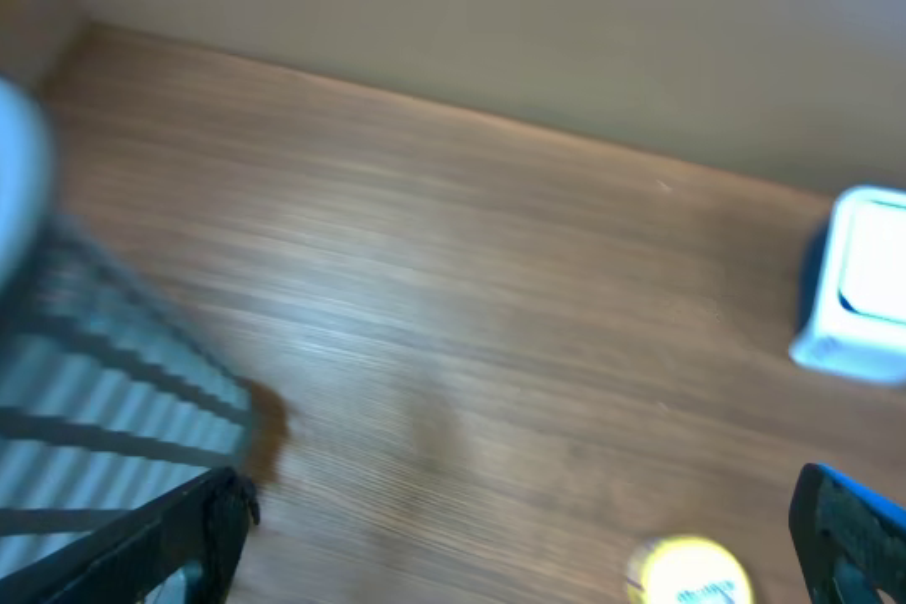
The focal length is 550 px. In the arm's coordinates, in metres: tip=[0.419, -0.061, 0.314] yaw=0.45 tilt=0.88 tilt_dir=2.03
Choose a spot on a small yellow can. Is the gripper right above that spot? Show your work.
Small yellow can: at (685, 571)
Where the gripper would land: (521, 536)
Offset right in the picture ≈ 0.091 m
Offset up in the picture ≈ -0.019 m
Picture right, in the arm's axes = (cos(yaw), sin(yaw)) = (cos(0.45), sin(0.45)) = (0.900, 0.435)
Picture up, in the arm's axes = (-sin(yaw), cos(yaw)) = (-0.435, 0.900)
Move = offset right * picture right + offset up * picture up = 0.091 * (0.900, 0.435) + (-0.019) * (-0.435, 0.900) = (0.090, 0.022) m
New position = tip + move = (0.419, -0.061) + (0.090, 0.022) = (0.509, -0.039) m
Distance to move = sqrt(0.090^2 + 0.022^2) = 0.093 m
Lined up (within 0.02 m)? 0.093 >= 0.02, so no
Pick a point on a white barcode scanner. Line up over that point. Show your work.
White barcode scanner: at (883, 265)
Where the gripper would land: (521, 536)
Offset right in the picture ≈ 0.258 m
Offset up in the picture ≈ 0.180 m
Picture right, in the arm's axes = (cos(yaw), sin(yaw)) = (cos(0.45), sin(0.45)) = (0.900, 0.435)
Picture up, in the arm's axes = (-sin(yaw), cos(yaw)) = (-0.435, 0.900)
Move = offset right * picture right + offset up * picture up = 0.258 * (0.900, 0.435) + 0.180 * (-0.435, 0.900) = (0.154, 0.274) m
New position = tip + move = (0.419, -0.061) + (0.154, 0.274) = (0.573, 0.213) m
Distance to move = sqrt(0.154^2 + 0.274^2) = 0.314 m
Lined up already (within 0.02 m)? 0.314 >= 0.02, so no
